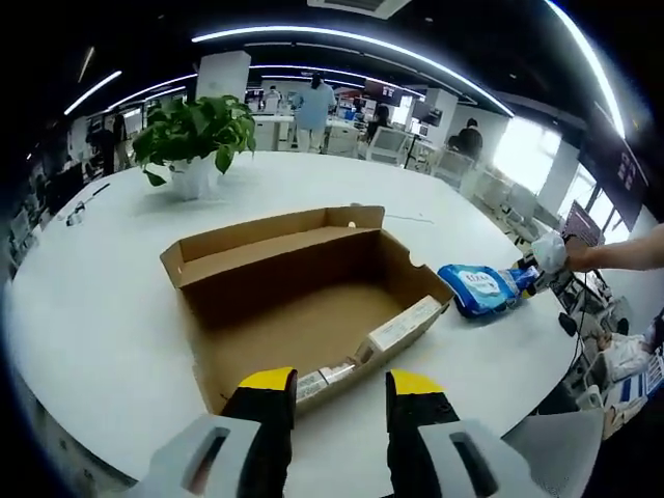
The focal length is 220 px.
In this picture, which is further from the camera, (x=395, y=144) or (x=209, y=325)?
(x=395, y=144)

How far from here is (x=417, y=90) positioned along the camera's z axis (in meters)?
4.149

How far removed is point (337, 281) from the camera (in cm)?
34.9

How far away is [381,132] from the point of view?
211.6 cm

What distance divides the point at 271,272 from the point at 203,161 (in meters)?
0.414

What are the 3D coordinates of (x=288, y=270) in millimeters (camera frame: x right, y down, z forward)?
(-67, 0, 270)

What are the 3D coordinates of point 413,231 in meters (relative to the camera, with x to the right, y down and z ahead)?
(0.185, -0.099, 0.540)

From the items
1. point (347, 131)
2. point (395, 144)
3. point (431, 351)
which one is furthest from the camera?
point (347, 131)

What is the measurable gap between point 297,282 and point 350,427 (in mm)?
197

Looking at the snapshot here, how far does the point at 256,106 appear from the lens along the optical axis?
3.809 m

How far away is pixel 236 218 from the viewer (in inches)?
17.36

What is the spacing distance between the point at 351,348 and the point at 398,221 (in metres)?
0.401

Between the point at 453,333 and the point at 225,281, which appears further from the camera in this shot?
the point at 453,333

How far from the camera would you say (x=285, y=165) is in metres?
0.758

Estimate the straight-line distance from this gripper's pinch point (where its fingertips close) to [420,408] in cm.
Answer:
6.5

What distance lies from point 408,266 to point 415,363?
13.8cm

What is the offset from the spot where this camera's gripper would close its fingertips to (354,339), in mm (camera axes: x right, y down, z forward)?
(19, 41, 154)

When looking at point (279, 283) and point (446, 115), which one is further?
point (446, 115)

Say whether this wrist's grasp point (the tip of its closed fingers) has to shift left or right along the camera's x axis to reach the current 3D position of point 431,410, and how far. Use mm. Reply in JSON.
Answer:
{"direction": "right", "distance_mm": 37}

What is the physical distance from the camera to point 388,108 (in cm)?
215.1

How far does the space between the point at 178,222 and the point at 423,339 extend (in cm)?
55.0

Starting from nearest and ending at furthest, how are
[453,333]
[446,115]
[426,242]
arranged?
1. [453,333]
2. [426,242]
3. [446,115]

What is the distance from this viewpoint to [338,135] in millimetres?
2574

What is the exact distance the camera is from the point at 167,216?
406 millimetres

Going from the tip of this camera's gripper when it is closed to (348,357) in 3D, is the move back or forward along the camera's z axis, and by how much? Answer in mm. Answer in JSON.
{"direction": "forward", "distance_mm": 118}

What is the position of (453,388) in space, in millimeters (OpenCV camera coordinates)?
(156, 164, 243)

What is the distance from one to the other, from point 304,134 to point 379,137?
92.4 centimetres
